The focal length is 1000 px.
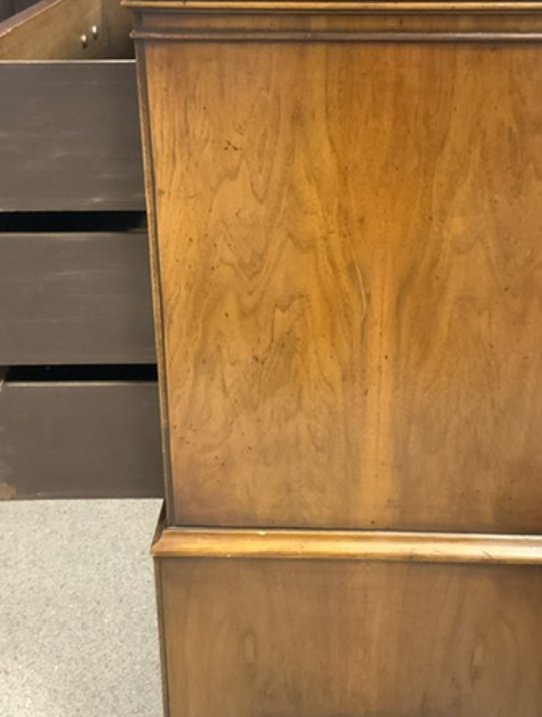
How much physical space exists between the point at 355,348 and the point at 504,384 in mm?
139

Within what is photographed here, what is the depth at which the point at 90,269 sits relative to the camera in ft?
3.15

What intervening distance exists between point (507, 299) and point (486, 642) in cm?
37

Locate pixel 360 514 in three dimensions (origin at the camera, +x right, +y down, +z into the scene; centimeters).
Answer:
(9, 15, 97)

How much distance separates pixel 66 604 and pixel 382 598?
56 cm

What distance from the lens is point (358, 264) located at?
0.87 meters

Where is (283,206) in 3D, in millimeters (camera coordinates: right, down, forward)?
(11, -129, 847)

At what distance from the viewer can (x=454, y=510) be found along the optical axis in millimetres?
964

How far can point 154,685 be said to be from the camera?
1.26 metres

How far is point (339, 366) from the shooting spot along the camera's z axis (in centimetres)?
91

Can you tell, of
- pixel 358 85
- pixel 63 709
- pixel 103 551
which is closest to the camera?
pixel 358 85

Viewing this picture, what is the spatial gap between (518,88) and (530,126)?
0.11 feet

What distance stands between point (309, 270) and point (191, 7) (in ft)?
0.79

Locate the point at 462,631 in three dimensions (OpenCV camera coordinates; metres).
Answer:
(0.19, 0.28, 1.02)

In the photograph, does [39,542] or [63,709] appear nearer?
[63,709]

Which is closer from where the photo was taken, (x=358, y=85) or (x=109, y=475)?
(x=358, y=85)

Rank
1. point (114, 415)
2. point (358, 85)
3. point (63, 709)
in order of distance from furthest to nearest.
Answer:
point (63, 709) → point (114, 415) → point (358, 85)

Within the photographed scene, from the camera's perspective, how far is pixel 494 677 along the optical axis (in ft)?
3.41

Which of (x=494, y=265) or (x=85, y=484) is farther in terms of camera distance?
(x=85, y=484)

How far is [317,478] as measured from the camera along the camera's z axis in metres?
0.96

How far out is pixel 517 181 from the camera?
0.82 metres

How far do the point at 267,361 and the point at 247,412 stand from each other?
0.06m

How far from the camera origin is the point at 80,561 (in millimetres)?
1495
